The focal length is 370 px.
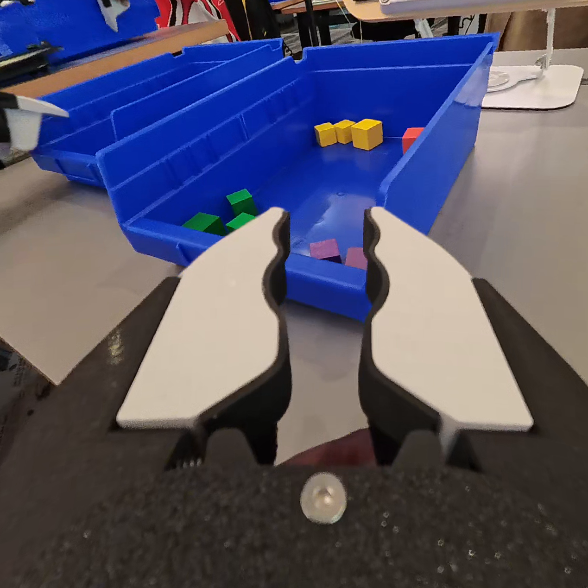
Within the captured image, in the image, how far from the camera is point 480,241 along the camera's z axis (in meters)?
0.259

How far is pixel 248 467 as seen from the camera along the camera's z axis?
5.7cm

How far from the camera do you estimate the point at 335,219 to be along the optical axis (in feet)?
1.035

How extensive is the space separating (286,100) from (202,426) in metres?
0.395

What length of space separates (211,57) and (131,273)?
0.439 metres

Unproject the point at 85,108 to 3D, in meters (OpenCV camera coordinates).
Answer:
(-0.283, -0.257, 0.506)

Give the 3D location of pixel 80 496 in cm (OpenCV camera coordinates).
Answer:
(-2.9, 2.8, 6.1)

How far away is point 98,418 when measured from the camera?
69 millimetres

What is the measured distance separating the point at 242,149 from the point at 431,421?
1.101 ft

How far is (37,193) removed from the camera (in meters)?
0.510

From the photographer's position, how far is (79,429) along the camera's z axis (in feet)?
0.224

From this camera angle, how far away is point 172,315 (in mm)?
87

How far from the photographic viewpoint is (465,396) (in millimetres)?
67

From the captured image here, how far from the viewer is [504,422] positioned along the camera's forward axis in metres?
0.063

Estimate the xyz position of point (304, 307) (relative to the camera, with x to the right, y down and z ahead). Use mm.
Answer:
(9, 7, 255)

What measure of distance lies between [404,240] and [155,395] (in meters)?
0.072

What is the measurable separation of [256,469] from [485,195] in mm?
310
